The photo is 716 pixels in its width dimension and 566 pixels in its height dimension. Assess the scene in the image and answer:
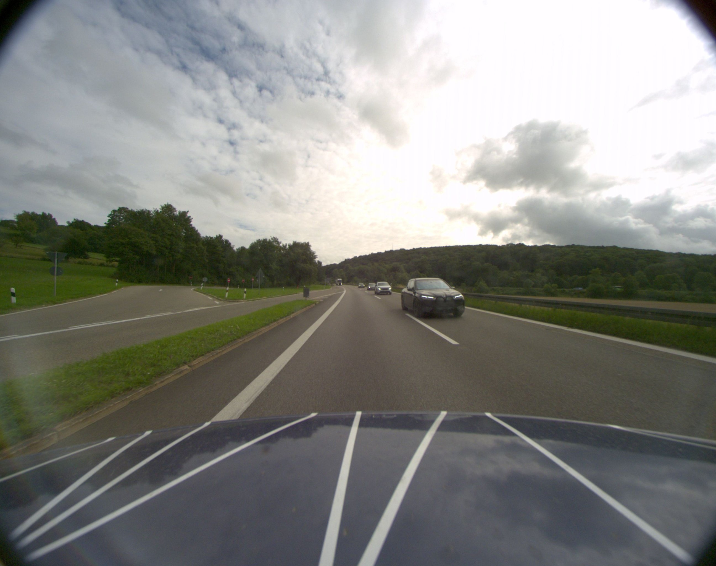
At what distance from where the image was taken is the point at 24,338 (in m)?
7.80

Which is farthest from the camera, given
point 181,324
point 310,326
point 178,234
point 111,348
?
point 178,234

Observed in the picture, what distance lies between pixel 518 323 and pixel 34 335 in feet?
55.0

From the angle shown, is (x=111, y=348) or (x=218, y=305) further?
(x=218, y=305)

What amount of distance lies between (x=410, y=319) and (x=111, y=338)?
34.3ft

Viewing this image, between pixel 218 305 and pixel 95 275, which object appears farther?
pixel 95 275

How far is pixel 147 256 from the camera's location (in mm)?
53720

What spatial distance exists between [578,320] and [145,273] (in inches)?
2558

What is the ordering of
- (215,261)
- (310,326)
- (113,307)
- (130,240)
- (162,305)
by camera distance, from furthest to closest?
(215,261)
(130,240)
(162,305)
(113,307)
(310,326)

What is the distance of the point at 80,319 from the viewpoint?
37.2 feet

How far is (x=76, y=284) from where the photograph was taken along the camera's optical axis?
96.0ft

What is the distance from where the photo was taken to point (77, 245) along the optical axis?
78572 millimetres

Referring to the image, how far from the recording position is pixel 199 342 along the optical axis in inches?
253

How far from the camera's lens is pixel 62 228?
74.5 meters

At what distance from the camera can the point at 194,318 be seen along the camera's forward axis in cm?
1238

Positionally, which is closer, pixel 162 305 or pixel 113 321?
pixel 113 321

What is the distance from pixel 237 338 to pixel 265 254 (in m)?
67.9

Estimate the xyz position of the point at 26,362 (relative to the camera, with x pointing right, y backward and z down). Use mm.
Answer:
(-7340, -5547, 1695)

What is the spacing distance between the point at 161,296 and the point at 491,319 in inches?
1159

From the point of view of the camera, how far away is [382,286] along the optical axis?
34246 millimetres

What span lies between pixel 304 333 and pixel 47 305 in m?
18.0

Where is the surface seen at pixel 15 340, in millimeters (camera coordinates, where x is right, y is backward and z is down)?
(-10303, -7523, 1646)

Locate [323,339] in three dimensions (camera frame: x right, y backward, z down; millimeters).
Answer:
(-1078, -7579, 1622)
